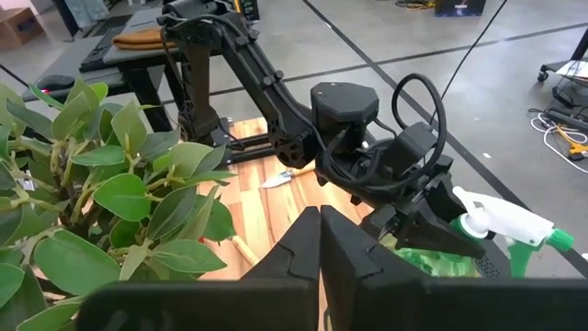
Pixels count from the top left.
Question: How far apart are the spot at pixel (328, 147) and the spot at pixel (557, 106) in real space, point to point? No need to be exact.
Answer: approx. 9 feet

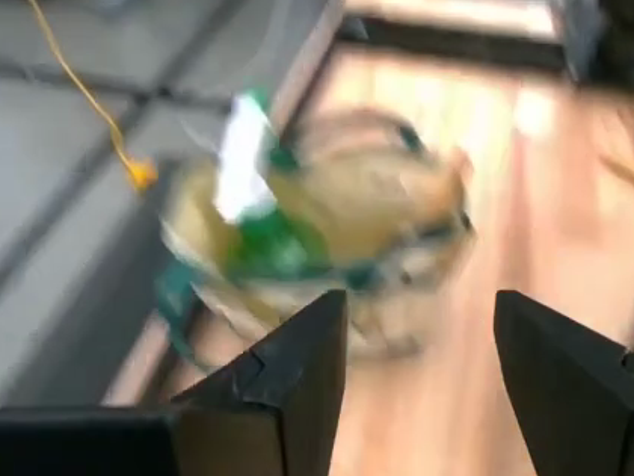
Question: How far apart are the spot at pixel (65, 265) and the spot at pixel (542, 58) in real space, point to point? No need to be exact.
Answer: approx. 5 feet

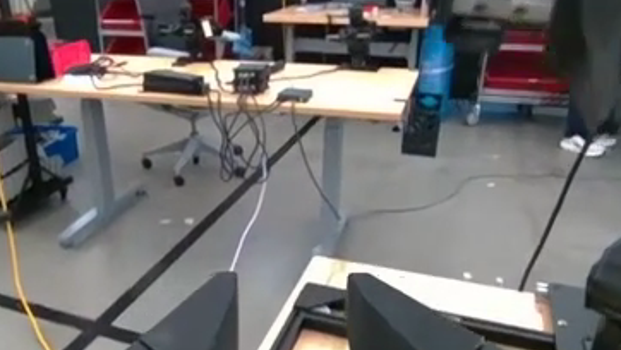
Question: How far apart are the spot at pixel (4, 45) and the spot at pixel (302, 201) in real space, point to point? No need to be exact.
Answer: approx. 5 feet

